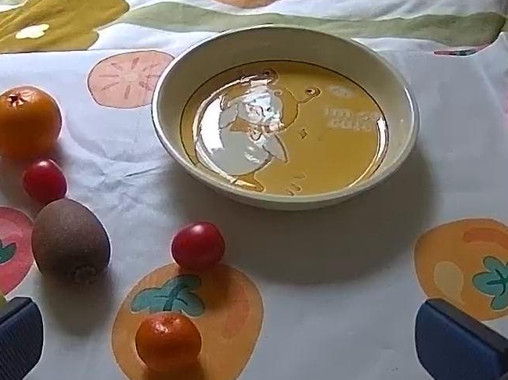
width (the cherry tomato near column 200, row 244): 3.4 cm.
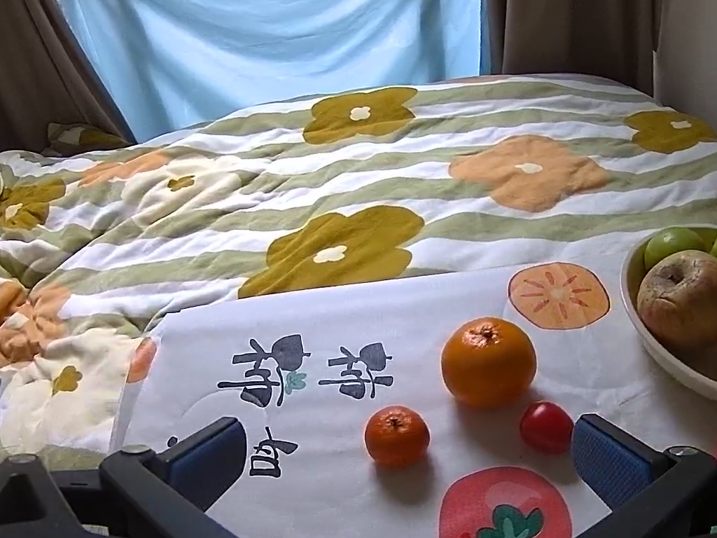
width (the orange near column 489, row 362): 6.0 cm.
